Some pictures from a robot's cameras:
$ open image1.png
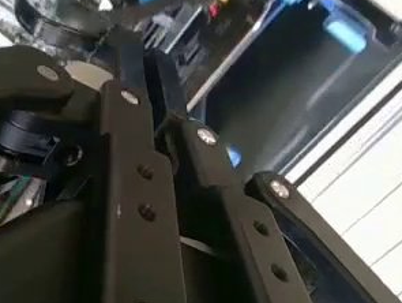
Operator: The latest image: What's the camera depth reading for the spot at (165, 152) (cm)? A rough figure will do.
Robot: 13 cm
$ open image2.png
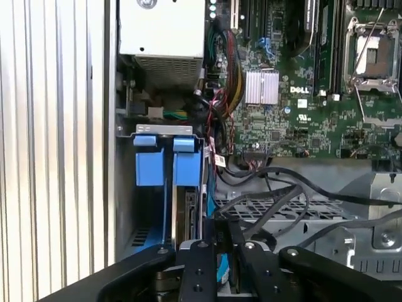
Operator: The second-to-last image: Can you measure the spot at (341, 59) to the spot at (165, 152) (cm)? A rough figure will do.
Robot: 15 cm
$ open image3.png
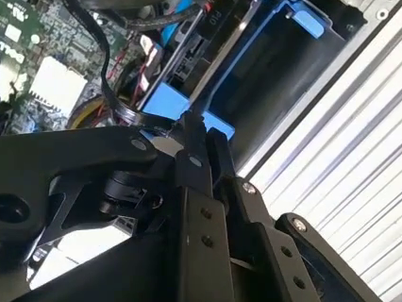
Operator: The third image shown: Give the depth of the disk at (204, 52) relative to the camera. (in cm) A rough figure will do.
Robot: 20 cm
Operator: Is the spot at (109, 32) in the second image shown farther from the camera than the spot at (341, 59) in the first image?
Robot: Nope
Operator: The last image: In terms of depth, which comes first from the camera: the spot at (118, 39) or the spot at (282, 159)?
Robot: The spot at (118, 39)
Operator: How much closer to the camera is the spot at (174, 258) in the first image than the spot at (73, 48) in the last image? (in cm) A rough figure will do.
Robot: 26 cm
